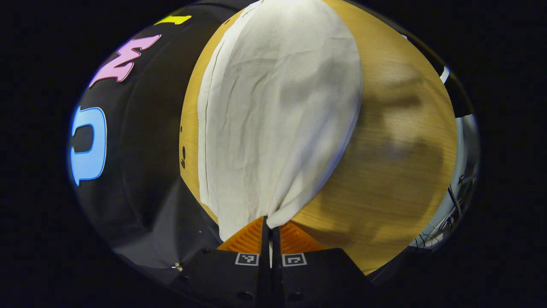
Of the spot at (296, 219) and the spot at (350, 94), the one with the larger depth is the spot at (296, 219).
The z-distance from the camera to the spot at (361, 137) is 3 inches.
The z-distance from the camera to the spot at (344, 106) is 3 inches.
